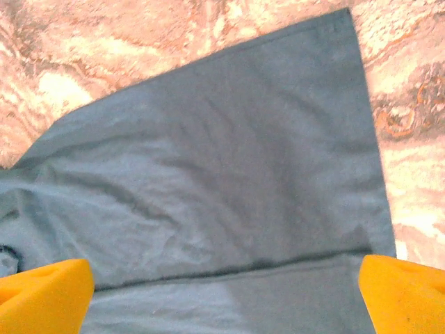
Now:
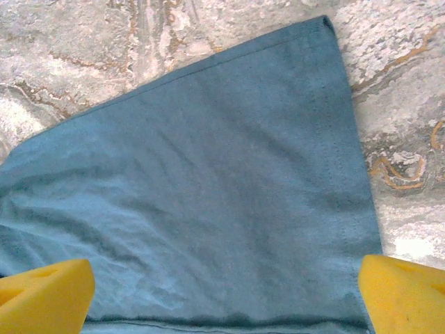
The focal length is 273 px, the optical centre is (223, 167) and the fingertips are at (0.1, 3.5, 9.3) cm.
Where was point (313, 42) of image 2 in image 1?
[337, 27]
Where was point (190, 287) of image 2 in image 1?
[219, 238]
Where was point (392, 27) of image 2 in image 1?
[390, 19]
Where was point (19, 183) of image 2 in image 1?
[58, 151]
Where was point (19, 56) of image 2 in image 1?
[80, 37]
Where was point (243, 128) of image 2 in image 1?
[279, 93]
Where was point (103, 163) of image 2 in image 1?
[148, 128]
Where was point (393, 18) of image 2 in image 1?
[391, 13]
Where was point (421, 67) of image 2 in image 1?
[410, 46]
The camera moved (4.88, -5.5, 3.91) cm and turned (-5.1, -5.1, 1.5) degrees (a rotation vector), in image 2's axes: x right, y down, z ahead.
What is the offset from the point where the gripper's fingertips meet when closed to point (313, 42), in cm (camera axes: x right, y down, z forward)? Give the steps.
In image 1: (337, 27)
Lens distortion: small
With the camera's turn undone = (337, 27) rotated by (5.1, 5.1, -1.5) degrees = (369, -16)
Disparity in y = -16 − 42 = -58 px
Pixels from centre = -16 − 167 = -183 px
Depth = (focal length × move down − pixels from centre × move ahead) / disparity = (273 × (-5.5) − (-183) × 3.91) / (-58) = (-1501.5 − (-715.53)) / (-58) = -785.97 / (-58) = 13.6 cm
Right of the camera = (x − centre x) × depth / focal length = (313 − 223) × 13.6 / 273 = 4.5 cm
Down from the camera = (y − centre y) × depth / focal length = (42 − 167) × 13.6 / 273 = -6.2 cm
Offset = (right, down, depth) − fingertips = (4.5, -6.2, 13.6) − (0.1, 3.5, 9.3) = (4.4, -9.7, 4.3) cm
Would the fingertips close on that exact spot? no
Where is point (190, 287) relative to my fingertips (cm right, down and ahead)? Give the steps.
In image 1: (219, 238)
Lens distortion: small
With the camera's turn undone = (219, 238) rotated by (5.1, 5.1, -1.5) degrees = (245, 212)
Disparity in y = 212 − 287 = -75 px
Pixels from centre = 212 − 167 = 45 px
Depth = (focal length × move down − pixels from centre × move ahead) / disparity = (273 × (-5.5) − 45 × 3.91) / (-75) = (-1501.5 − 175.95) / (-75) = -1677.45 / (-75) = 22.4 cm
Right of the camera = (x − centre x) × depth / focal length = (190 − 223) × 22.4 / 273 = -2.7 cm
Down from the camera = (y − centre y) × depth / focal length = (287 − 167) × 22.4 / 273 = 9.8 cm
Offset = (right, down, depth) − fingertips = (-2.7, 9.8, 22.4) − (0.1, 3.5, 9.3) = (-2.8, 6.3, 13.1) cm
Would the fingertips close on that exact spot? no
